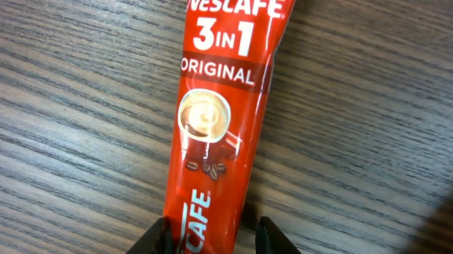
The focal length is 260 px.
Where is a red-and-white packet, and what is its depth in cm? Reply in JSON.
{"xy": [235, 27], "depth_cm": 6.7}
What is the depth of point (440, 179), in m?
0.09
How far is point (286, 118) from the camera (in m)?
0.09
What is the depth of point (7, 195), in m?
0.11
